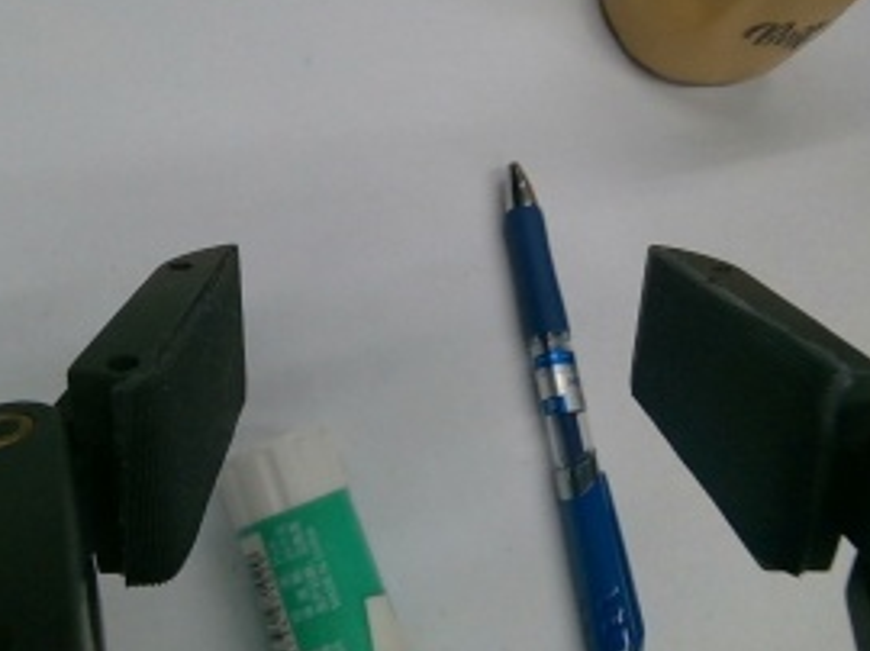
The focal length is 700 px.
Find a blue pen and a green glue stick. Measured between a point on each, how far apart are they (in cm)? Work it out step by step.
Blue pen: pixel (607, 601), depth ~ 16.8 cm
Green glue stick: pixel (333, 626), depth ~ 13.1 cm
Offset in the image plane ~ 6.4 cm
Depth offset = 16.8 - 13.1 = 3.7 cm
Straight-line distance = sqrt(offset in the image plane**2 + depth offset**2) = sqrt(6.4**2 + 3.7**2) = 7.4 cm
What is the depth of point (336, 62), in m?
0.212
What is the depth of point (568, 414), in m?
0.184
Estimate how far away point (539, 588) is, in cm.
17.3
